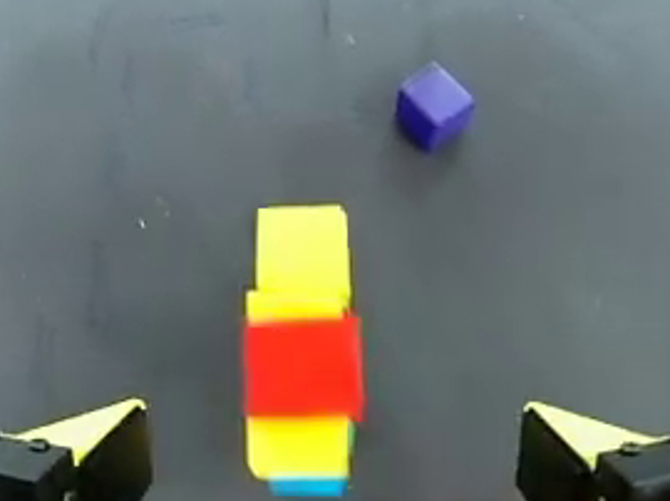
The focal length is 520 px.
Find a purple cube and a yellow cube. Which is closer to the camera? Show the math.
Purple cube: pixel (433, 102), depth ≈ 27.0 cm
Yellow cube: pixel (289, 450), depth ≈ 15.3 cm
Compare the depths: 15.3 < 27.0
Answer: yellow cube
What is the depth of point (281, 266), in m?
0.176
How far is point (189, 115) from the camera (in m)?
0.306
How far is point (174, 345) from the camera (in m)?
0.256
